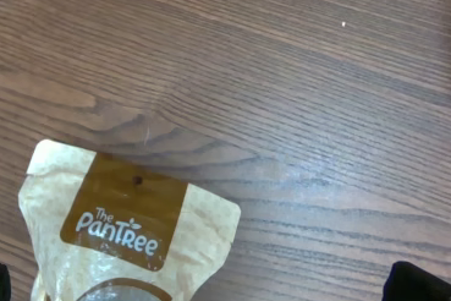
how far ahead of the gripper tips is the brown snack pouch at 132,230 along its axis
about 0.130 meters
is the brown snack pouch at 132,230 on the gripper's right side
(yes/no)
no
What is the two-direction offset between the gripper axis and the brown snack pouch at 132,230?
left 0.037 meters, down 0.091 meters
